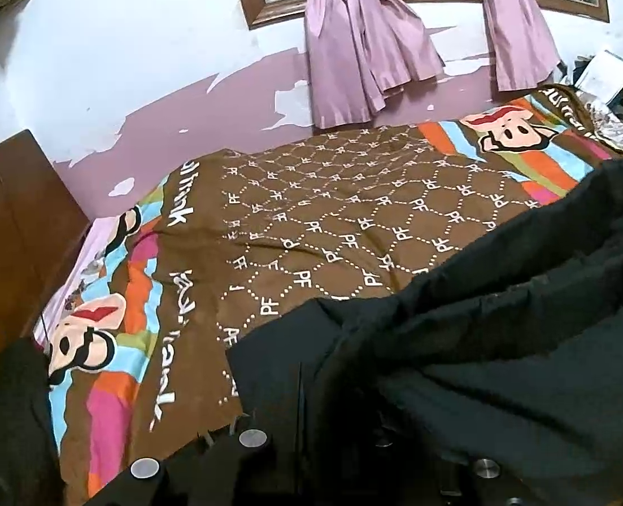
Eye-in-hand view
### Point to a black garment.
(521, 353)

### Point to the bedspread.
(351, 234)

